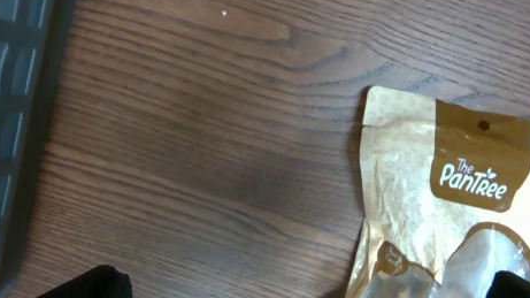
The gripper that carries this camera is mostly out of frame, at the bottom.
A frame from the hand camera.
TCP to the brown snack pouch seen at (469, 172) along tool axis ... 13 centimeters
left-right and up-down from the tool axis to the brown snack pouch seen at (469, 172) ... Right 10 centimeters, down 4 centimeters
